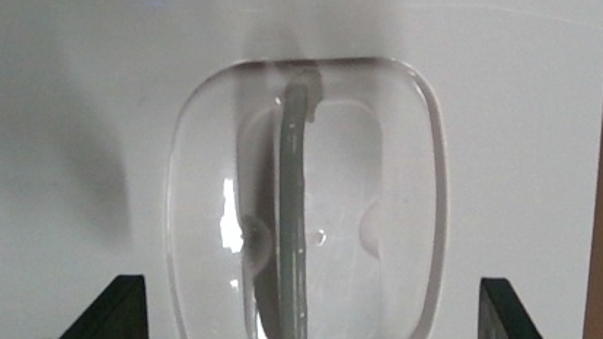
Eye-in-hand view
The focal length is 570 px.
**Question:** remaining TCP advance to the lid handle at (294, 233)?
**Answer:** 0.032 m forward.

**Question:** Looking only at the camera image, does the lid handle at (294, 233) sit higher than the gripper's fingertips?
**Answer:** Yes.

